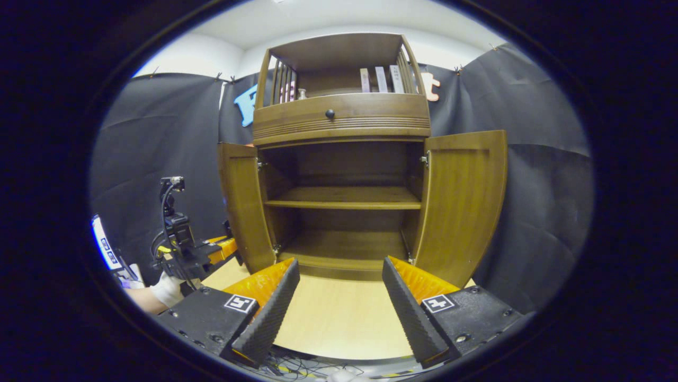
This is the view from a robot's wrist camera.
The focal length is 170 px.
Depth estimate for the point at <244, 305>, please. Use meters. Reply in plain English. The distance from the camera to the point at <244, 305> is 0.061 meters.
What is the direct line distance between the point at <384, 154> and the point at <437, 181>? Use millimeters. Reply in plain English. The actual distance between the point at <384, 154> and the point at <437, 181> is close to 455 millimeters.
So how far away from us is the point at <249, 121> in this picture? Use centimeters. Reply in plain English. The distance from the camera to the point at <249, 121> is 89.8 centimeters.
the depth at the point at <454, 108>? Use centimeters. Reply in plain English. Looking through the camera, the point at <454, 108> is about 81.2 centimeters away.
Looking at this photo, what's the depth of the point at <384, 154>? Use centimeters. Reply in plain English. The distance from the camera to the point at <384, 154> is 80.0 centimeters.
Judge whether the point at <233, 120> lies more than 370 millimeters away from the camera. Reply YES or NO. YES
